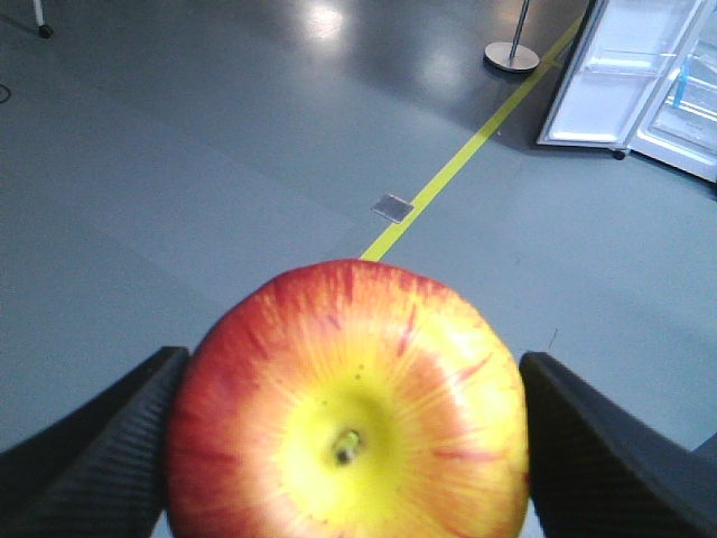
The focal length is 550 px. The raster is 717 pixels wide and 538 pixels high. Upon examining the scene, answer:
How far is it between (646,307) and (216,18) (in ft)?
7.758

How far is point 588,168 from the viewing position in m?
2.206

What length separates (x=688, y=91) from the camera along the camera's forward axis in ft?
6.909

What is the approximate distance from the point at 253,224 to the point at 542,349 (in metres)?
0.969

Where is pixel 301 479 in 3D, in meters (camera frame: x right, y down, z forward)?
(-0.010, 0.041, 0.099)

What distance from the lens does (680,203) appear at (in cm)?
210.4

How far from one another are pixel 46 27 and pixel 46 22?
0.515 ft

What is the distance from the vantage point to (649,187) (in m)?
2.157

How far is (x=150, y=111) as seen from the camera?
7.212 feet

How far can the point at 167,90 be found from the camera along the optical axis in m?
2.318

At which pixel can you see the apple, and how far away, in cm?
[348,408], 10.3 cm

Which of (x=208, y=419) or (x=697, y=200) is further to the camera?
(x=697, y=200)

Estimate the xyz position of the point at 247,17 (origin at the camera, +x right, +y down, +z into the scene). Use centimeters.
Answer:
(-55.7, -120.3, 285.6)

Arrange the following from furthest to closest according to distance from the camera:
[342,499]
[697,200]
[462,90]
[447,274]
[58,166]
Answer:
[462,90]
[697,200]
[58,166]
[447,274]
[342,499]

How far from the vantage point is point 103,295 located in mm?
1568

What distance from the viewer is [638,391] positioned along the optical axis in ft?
4.971

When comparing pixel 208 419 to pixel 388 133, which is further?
pixel 388 133

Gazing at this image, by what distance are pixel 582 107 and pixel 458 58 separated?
2.793ft
